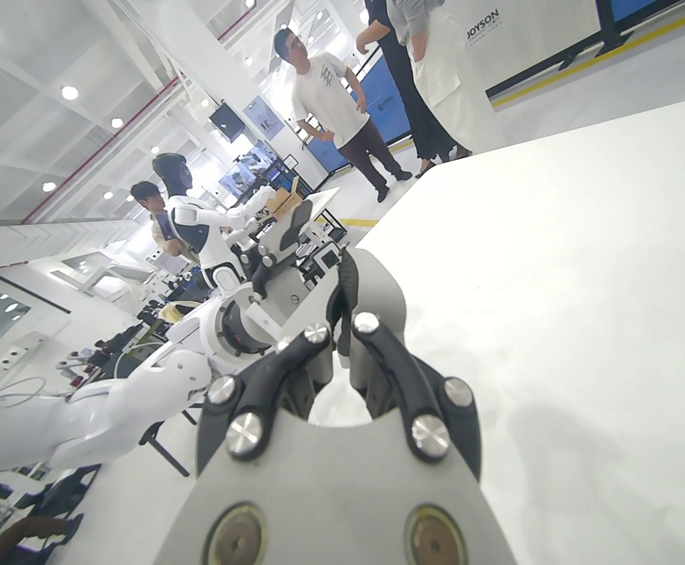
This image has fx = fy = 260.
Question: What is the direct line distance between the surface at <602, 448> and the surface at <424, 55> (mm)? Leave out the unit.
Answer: 1572

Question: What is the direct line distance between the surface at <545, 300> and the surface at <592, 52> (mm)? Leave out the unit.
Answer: 2481

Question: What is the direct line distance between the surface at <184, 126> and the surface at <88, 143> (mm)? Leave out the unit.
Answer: 1524

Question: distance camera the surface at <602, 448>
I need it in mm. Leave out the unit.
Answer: 154

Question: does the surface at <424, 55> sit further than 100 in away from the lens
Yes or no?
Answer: no

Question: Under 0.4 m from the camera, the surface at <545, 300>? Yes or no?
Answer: yes

